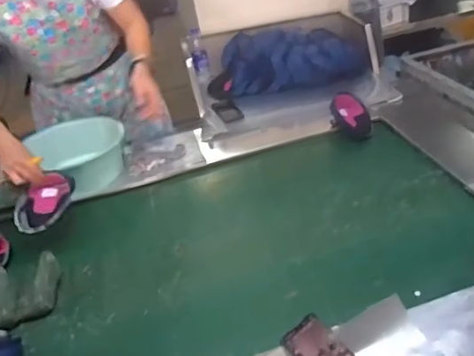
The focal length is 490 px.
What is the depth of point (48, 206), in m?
1.211
